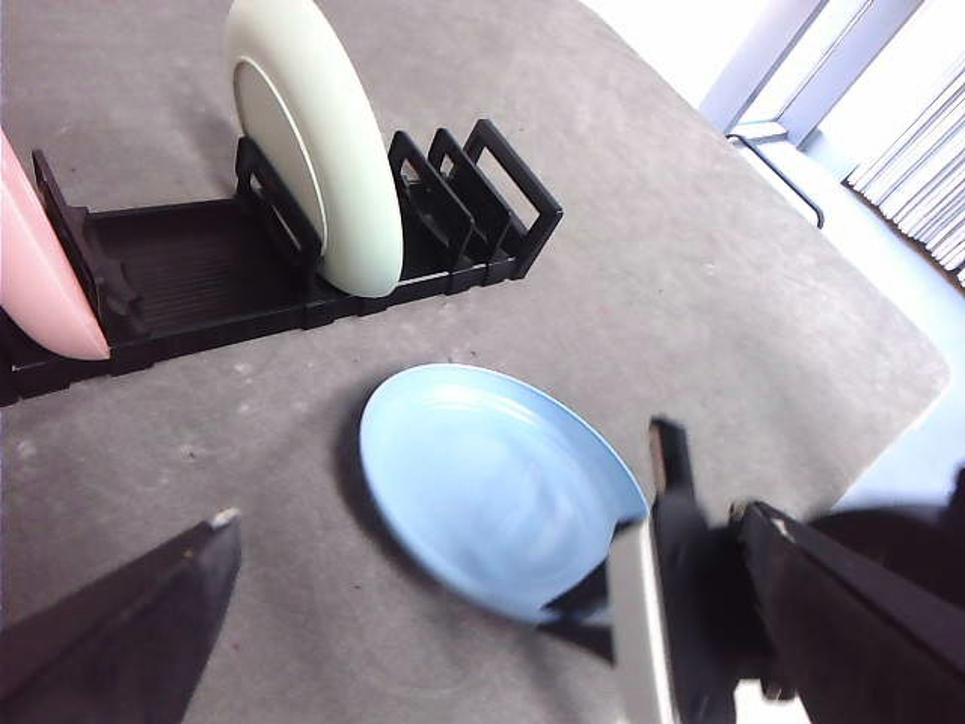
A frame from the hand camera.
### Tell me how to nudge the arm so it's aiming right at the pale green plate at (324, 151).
3.4 in left; 1.9 in up

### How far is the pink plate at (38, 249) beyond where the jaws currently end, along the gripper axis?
Approx. 6.6 in

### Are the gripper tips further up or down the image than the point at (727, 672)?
Up

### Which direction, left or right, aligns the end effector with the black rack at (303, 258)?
Left

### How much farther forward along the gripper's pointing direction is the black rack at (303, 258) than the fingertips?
Approx. 13.4 in

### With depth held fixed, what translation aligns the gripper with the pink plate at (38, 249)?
7.2 in left; 0.7 in up

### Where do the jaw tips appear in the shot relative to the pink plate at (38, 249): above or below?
Below

